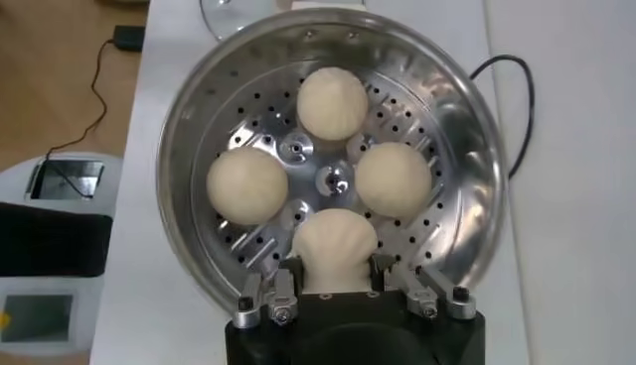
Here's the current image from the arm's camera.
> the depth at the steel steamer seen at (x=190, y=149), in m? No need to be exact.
0.31 metres
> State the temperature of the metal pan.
Can't tell from the photo.
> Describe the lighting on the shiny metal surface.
Light reflects off the metal, leaving bright highlights on it.
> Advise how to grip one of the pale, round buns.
Gently, without squashing it.
